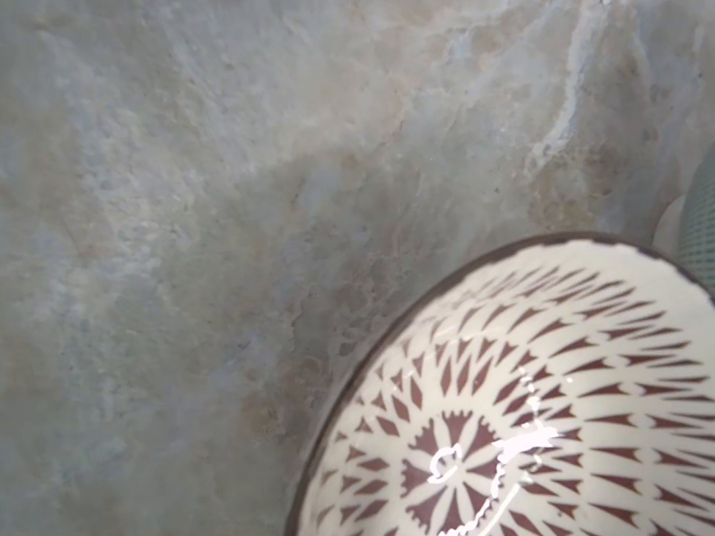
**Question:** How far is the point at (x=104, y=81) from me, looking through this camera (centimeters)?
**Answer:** 11.1

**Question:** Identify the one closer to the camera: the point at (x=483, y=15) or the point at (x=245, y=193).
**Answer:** point at (x=245, y=193)

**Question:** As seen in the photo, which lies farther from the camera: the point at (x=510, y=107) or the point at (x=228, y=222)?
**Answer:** point at (x=510, y=107)

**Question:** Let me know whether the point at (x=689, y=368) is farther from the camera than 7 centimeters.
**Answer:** Yes.

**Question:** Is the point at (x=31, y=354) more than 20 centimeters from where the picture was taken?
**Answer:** No.

